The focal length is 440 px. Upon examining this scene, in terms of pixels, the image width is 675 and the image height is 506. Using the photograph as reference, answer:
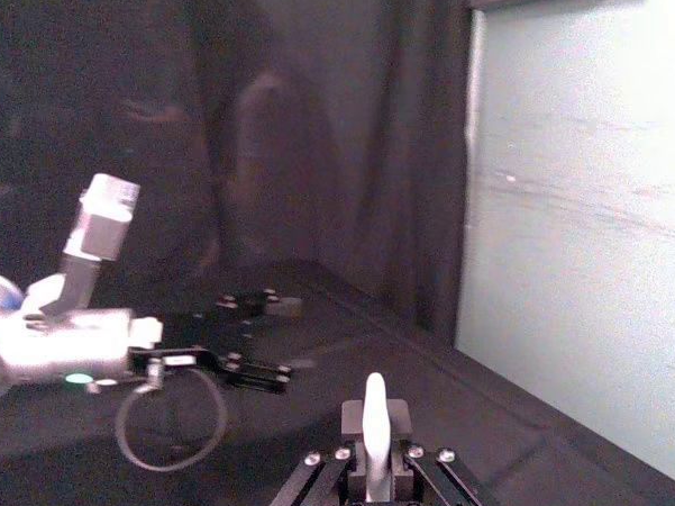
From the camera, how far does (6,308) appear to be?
345mm

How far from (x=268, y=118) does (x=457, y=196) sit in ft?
1.26

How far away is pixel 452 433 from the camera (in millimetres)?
454

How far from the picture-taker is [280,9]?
27.80 inches

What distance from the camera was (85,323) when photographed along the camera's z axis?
0.35m

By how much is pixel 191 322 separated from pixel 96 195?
15.7 centimetres

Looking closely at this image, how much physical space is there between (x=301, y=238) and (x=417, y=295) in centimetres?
29.2

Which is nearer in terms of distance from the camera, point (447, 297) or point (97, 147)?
point (97, 147)

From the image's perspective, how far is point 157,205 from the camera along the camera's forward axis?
0.74m

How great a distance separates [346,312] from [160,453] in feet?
1.08

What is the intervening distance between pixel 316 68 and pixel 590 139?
1.496 ft

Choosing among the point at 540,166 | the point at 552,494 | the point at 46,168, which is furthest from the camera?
the point at 540,166

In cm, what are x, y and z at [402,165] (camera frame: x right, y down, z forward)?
(12.8, -17.1, 86.4)

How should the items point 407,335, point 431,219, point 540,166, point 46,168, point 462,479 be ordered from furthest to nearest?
1. point 431,219
2. point 540,166
3. point 46,168
4. point 407,335
5. point 462,479

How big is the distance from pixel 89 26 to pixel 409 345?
2.089 ft

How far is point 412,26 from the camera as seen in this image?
76.9 centimetres

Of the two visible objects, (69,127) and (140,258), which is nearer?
(69,127)

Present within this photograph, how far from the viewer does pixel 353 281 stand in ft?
3.09

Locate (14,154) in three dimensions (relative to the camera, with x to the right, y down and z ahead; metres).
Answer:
(-0.473, -0.144, 0.647)

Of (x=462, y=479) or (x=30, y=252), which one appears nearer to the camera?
(x=462, y=479)

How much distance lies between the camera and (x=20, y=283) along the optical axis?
28.07 inches

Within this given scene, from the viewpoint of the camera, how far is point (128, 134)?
2.272ft

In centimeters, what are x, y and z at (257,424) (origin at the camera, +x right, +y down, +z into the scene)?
(-8.3, 17.8, 46.1)
